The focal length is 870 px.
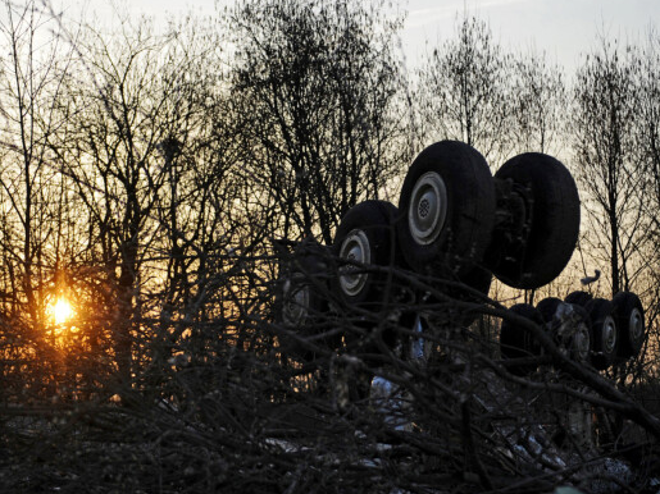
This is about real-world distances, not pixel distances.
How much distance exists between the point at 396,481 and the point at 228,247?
5.08 feet

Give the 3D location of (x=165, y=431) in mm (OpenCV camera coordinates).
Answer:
(-564, 637, 2981)

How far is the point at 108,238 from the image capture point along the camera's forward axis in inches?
439

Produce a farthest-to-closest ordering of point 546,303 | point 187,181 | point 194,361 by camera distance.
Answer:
point 187,181 → point 546,303 → point 194,361

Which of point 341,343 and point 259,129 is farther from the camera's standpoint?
point 259,129

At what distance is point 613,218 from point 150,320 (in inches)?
732

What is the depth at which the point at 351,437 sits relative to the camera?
3189 millimetres

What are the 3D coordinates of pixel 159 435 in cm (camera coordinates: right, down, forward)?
(-64, 71, 326)

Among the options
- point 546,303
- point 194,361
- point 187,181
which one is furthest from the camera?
point 187,181

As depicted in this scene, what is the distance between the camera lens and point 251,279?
4270mm

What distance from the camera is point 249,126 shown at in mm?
21200

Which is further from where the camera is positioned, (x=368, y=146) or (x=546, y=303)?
(x=368, y=146)

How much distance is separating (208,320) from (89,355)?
1.87 feet

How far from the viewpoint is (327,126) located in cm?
2182

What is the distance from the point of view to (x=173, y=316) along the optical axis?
3989 mm

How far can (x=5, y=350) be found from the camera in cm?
422

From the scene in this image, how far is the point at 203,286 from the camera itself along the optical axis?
13.4 ft

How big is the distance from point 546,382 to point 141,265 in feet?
8.81

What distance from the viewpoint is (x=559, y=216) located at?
6225 millimetres

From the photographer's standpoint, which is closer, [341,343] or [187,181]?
[341,343]

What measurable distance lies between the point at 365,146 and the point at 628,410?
1783 cm

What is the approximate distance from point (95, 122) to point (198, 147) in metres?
3.02

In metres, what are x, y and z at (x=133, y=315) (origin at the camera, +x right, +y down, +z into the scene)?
(-0.91, 0.32, 4.03)
